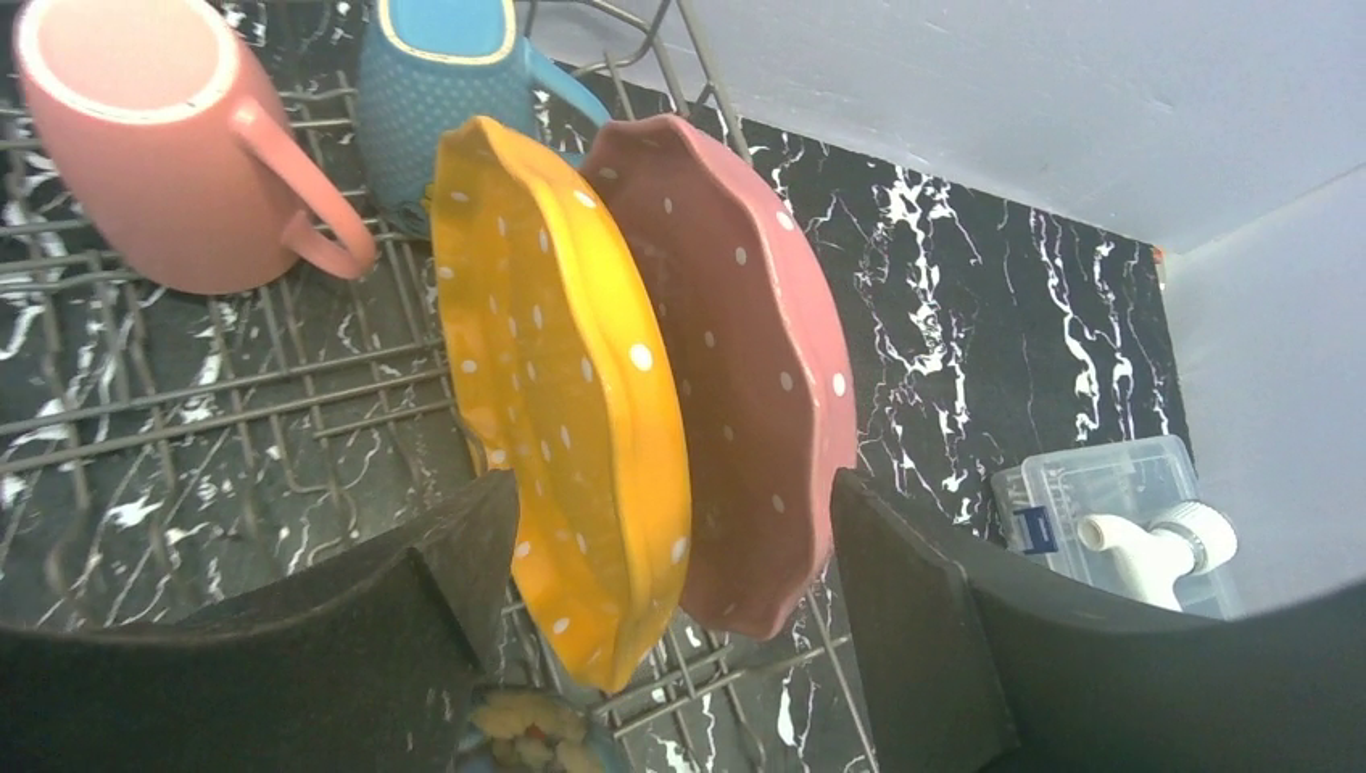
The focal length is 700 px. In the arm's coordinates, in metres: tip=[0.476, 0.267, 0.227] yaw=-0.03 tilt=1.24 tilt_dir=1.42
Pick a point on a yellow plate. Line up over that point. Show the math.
Yellow plate: pixel (566, 398)
Going straight down, the gripper lands at: (625, 493)
Offset right in the picture ~ -0.006 m
Offset up in the picture ~ 0.043 m
Picture right, in the arm's axes = (cos(yaw), sin(yaw)) = (cos(-0.03), sin(-0.03)) = (1.000, -0.030)
Picture up, in the arm's axes = (-sin(yaw), cos(yaw)) = (0.030, 1.000)
Move = offset right * picture right + offset up * picture up = -0.006 * (1.000, -0.030) + 0.043 * (0.030, 1.000) = (-0.005, 0.043) m
Target = tip + move = (0.476, 0.267) + (-0.005, 0.043) = (0.471, 0.310) m
Length of the move = sqrt((-0.005)**2 + 0.043**2) = 0.043 m
Lined up before the move (within 0.02 m)? 0.043 >= 0.02, so no
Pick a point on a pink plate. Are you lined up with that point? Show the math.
Pink plate: pixel (727, 266)
Going straight down, the gripper lands at: (625, 493)
Offset right in the picture ~ 0.034 m
Offset up in the picture ~ 0.075 m
Picture right, in the arm's axes = (cos(yaw), sin(yaw)) = (cos(-0.03), sin(-0.03)) = (1.000, -0.030)
Picture up, in the arm's axes = (-sin(yaw), cos(yaw)) = (0.030, 1.000)
Move = offset right * picture right + offset up * picture up = 0.034 * (1.000, -0.030) + 0.075 * (0.030, 1.000) = (0.036, 0.074) m
Target = tip + move = (0.476, 0.267) + (0.036, 0.074) = (0.512, 0.341) m
Length of the move = sqrt(0.036**2 + 0.074**2) = 0.082 m
Lined up (within 0.02 m)? 0.082 >= 0.02, so no
